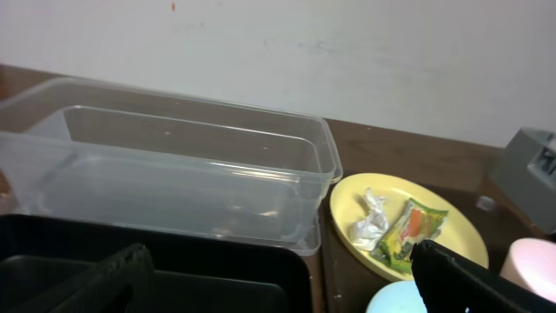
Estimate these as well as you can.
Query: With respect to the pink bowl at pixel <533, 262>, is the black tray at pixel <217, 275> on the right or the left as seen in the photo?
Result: Left
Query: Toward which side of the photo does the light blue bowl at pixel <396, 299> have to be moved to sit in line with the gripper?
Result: Left
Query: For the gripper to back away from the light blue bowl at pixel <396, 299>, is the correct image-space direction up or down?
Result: Up
